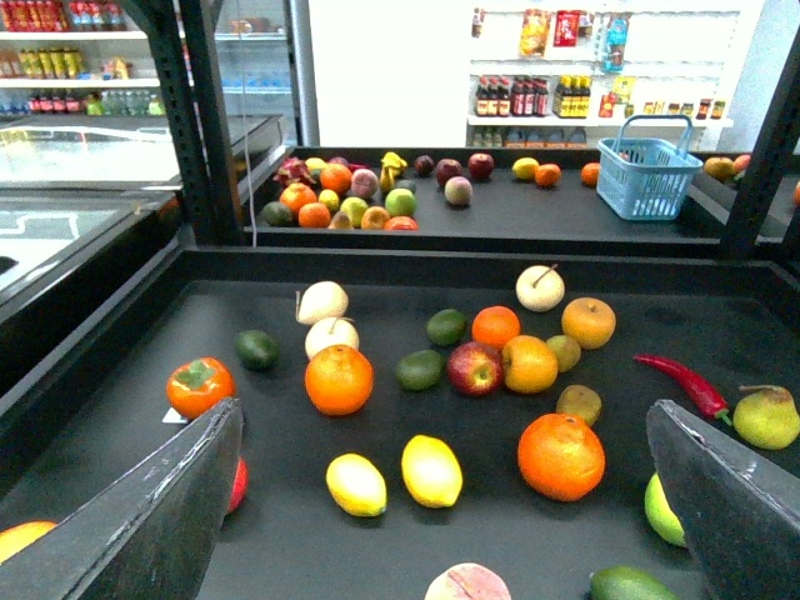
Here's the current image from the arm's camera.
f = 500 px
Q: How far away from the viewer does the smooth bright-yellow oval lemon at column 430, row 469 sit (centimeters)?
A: Looks like 58.0 centimeters.
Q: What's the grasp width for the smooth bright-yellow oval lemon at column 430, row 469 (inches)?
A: About 2.8 inches across.
